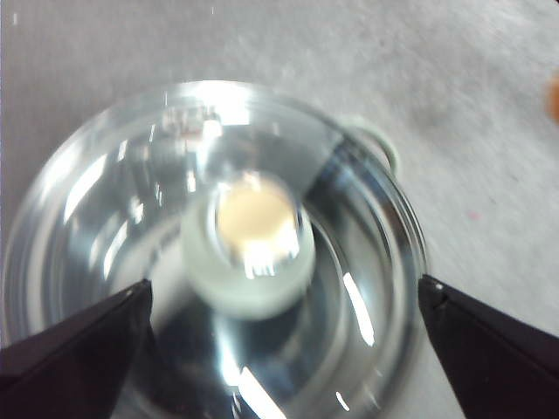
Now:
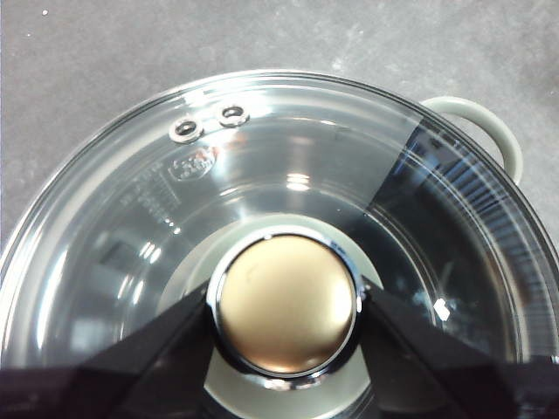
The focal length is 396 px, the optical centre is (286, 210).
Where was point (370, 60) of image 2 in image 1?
[299, 93]
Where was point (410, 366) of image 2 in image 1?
on the gripper
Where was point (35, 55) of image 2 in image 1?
[4, 56]
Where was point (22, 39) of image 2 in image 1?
out of view
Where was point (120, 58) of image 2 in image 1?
[86, 67]
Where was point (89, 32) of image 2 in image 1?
[58, 42]
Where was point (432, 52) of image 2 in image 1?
[346, 93]
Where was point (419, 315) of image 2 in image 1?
on the gripper
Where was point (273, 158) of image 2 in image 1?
[231, 150]
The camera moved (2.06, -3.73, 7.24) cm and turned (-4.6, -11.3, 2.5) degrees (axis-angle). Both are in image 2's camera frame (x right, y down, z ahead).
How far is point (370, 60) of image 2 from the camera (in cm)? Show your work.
Same point in image 1: (299, 93)
Lens distortion: small
Corrected for the turn = (299, 93) rotated by (4.6, 11.3, -2.5) degrees = (374, 52)
Parallax in y = 52 - 60 = -8 px, too small to triangulate
Depth ≈ 38.0 cm
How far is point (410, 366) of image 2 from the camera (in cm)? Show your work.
Same point in image 1: it moves with the camera, so can't triangulate
Depth ≈ 10.7 cm
